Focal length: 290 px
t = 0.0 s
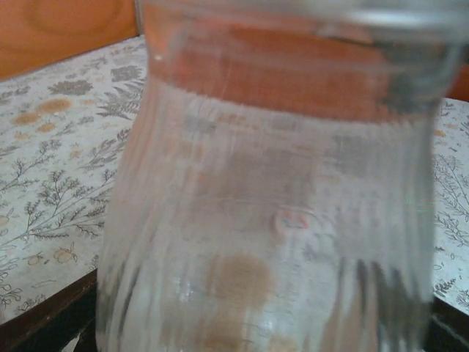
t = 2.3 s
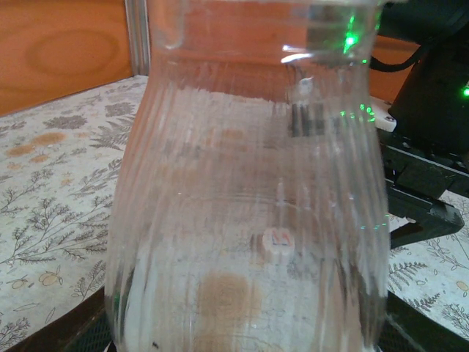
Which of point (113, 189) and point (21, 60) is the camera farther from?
point (21, 60)
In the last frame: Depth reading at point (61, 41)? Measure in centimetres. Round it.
55
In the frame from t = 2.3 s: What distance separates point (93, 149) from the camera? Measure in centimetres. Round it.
37
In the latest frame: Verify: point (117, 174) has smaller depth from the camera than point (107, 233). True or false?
false
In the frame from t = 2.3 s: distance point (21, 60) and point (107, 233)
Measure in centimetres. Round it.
44
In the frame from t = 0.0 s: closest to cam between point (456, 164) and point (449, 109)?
point (456, 164)
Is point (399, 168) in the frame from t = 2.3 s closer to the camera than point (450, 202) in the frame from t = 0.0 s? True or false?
true
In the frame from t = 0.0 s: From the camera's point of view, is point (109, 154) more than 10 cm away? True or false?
true
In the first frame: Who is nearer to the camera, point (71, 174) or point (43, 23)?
point (71, 174)
